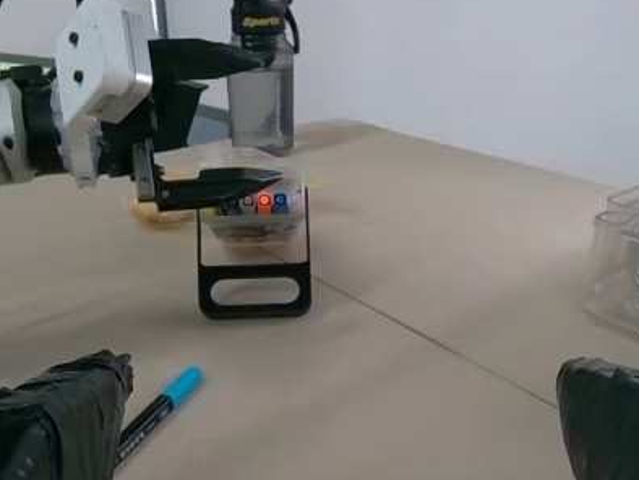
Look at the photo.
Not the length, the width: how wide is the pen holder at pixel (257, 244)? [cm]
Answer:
~7.6 cm
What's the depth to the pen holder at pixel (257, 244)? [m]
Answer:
~0.433 m
